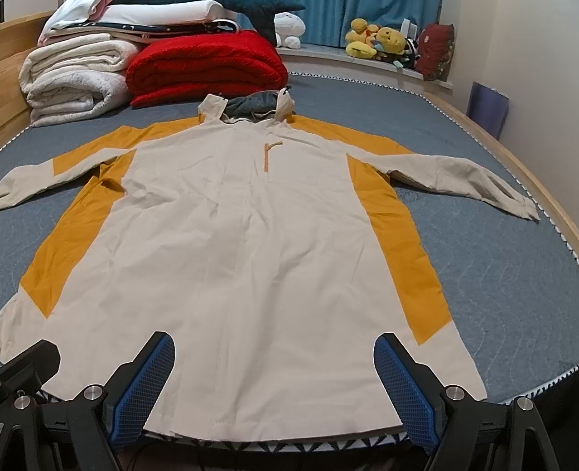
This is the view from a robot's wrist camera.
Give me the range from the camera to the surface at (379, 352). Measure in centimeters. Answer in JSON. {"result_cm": 10.3}
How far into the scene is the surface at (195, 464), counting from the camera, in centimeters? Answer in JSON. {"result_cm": 40.5}
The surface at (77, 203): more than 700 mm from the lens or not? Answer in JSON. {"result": false}
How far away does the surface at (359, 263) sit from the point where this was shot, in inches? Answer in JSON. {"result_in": 13.9}
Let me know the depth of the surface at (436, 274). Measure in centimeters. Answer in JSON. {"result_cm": 37.2}
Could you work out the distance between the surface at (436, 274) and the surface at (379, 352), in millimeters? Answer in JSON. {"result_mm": 324}
